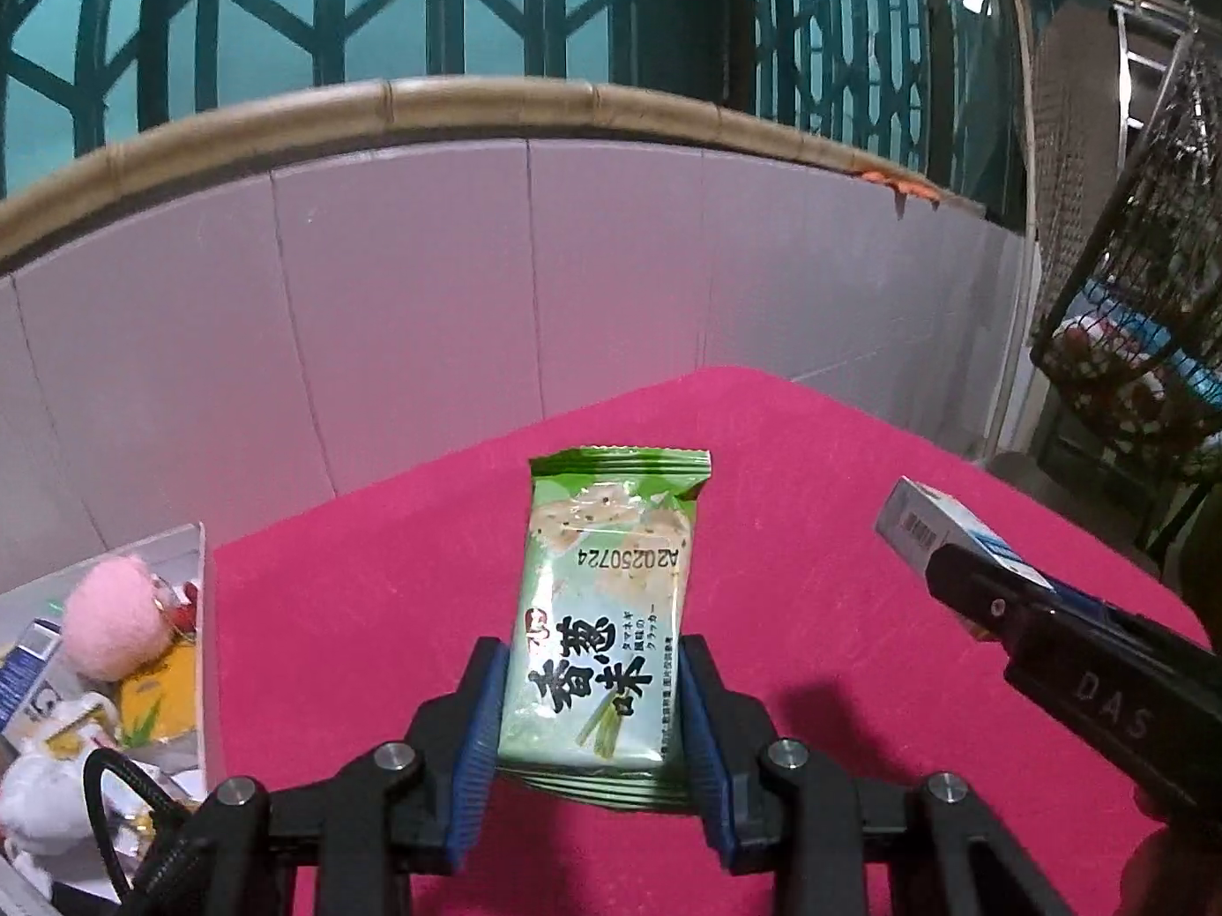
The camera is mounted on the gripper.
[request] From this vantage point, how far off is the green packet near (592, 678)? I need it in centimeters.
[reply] 11.3 cm
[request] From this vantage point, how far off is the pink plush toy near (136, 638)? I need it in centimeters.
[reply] 19.7 cm
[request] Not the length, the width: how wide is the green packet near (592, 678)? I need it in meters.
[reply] 0.037 m
